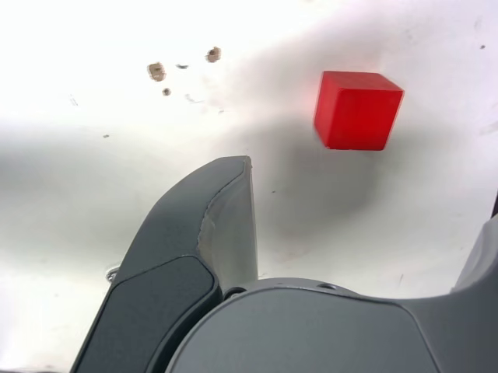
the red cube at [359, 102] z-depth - 178 mm.
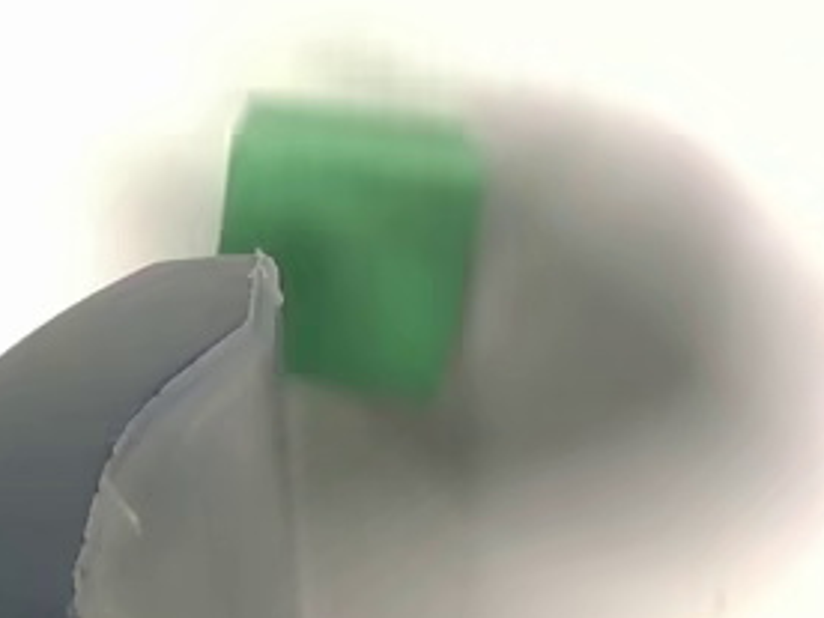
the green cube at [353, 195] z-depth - 189 mm.
